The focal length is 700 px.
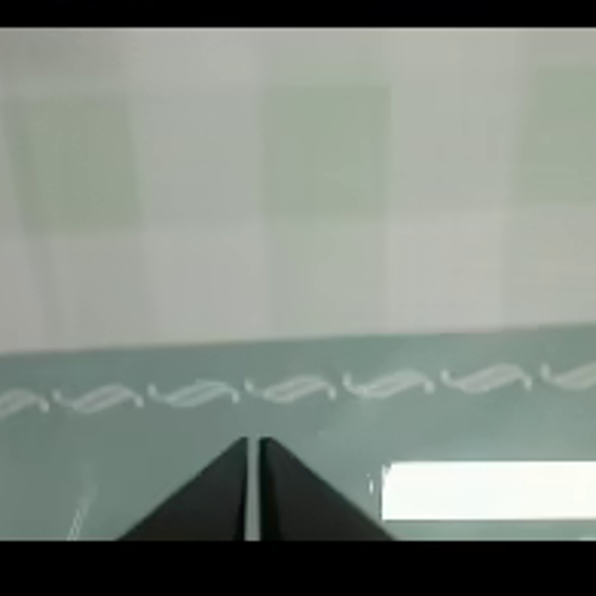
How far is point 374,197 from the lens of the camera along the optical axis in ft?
0.83

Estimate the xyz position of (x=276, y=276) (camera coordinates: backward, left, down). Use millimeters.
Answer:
(-260, 8, -8)

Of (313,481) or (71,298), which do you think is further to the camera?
(71,298)

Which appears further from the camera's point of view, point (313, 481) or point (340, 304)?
point (340, 304)

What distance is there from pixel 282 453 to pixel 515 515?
176mm

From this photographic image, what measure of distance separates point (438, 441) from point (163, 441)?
114 millimetres

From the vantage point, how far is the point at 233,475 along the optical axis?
0.16 metres

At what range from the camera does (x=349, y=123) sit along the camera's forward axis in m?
0.24

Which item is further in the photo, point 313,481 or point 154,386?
point 154,386

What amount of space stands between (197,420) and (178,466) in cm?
2.3

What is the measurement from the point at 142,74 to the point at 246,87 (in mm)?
34

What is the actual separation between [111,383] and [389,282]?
11.5 cm

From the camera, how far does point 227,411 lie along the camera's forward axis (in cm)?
28.2

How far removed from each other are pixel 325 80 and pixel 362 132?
0.02 metres

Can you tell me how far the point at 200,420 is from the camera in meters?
0.28

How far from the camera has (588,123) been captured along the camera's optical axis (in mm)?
249

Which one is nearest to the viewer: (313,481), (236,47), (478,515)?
(313,481)

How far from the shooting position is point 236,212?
0.815 feet

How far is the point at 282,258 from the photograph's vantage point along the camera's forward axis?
0.845ft

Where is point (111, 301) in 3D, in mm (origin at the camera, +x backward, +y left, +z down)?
(-257, 70, 1)

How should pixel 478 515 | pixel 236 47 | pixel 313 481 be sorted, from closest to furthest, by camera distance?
1. pixel 313 481
2. pixel 236 47
3. pixel 478 515

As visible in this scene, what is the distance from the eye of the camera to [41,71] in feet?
0.73

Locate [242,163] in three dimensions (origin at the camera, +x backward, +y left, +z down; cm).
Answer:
(-24.2, 1.9, -4.6)
